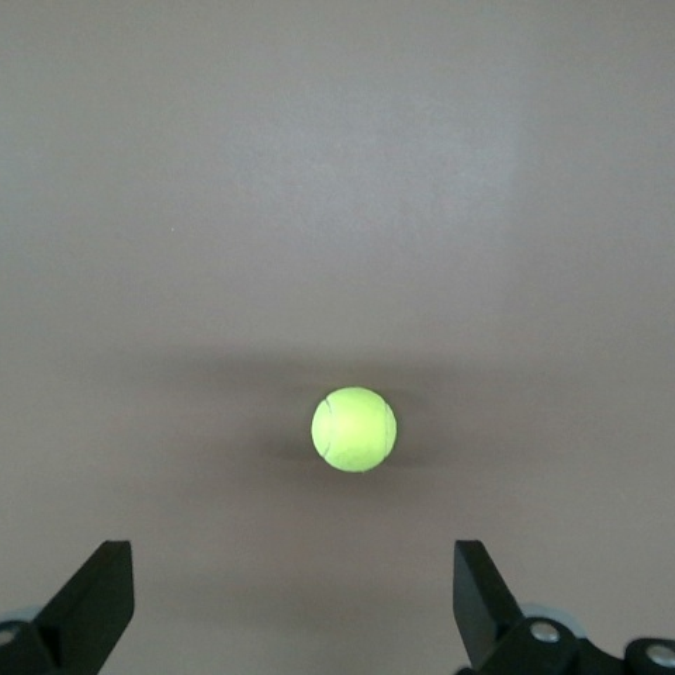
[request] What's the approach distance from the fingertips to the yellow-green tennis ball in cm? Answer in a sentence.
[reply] The forward offset of the yellow-green tennis ball from the gripper's fingertips along the gripper's pointing direction is 24.6 cm.
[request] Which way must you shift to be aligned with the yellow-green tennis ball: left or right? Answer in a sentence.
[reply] Relative to my fingers, the yellow-green tennis ball is on my right.
